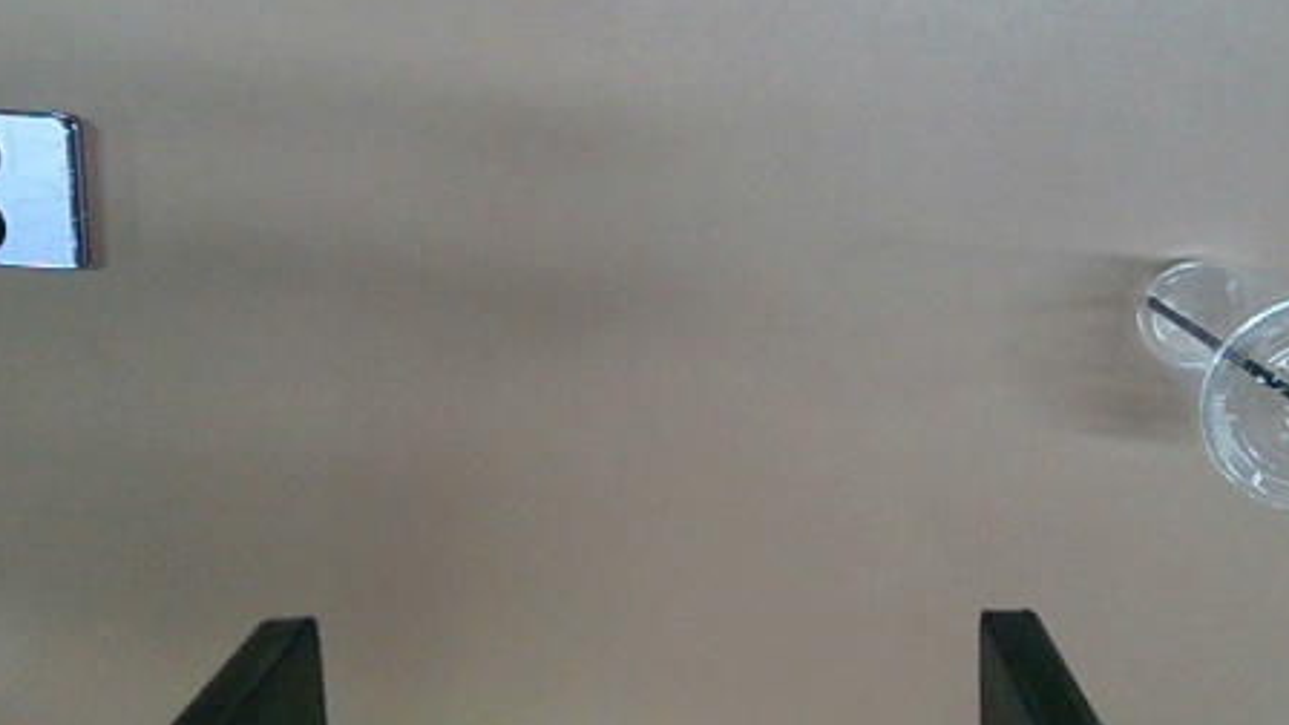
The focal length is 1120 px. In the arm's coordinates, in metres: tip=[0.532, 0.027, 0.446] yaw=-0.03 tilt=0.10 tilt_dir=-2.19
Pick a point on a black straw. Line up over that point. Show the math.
Black straw: at (1258, 372)
Going straight down, the gripper lands at: (742, 174)
Error right in the picture ≈ 0.242 m
Error up in the picture ≈ -0.080 m
Picture right, in the arm's axes = (cos(yaw), sin(yaw)) = (cos(-0.03), sin(-0.03)) = (1.000, -0.030)
Picture up, in the arm's axes = (-sin(yaw), cos(yaw)) = (0.030, 1.000)
Move = error right × picture right + error up × picture up = 0.242 × (1.000, -0.030) + (-0.080) × (0.030, 1.000) = (0.240, -0.087) m
Goal = tip + move = (0.532, 0.027) + (0.240, -0.087) = (0.772, -0.060) m
Length of the move = √(0.240² + (-0.087)²) = 0.255 m
Lined up already (within 0.02 m)? 0.255 ≥ 0.02, so no
